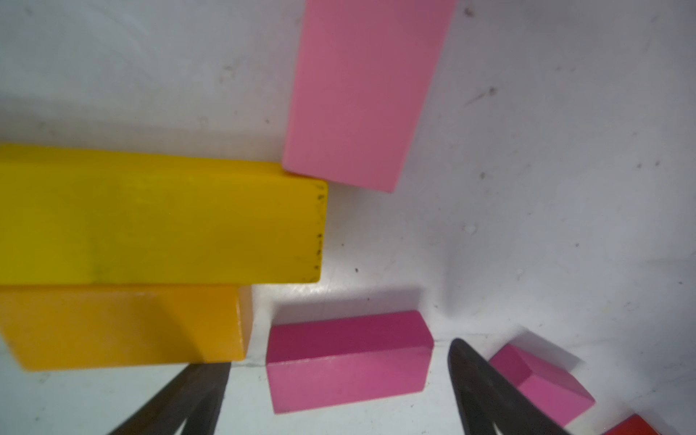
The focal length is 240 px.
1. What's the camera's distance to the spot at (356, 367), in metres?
About 0.086 m.
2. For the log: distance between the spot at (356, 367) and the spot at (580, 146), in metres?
About 0.102 m.
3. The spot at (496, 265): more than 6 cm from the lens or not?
Yes.
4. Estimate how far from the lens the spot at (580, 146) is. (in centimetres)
About 8.0 cm.
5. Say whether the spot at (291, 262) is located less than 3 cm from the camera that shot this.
No.
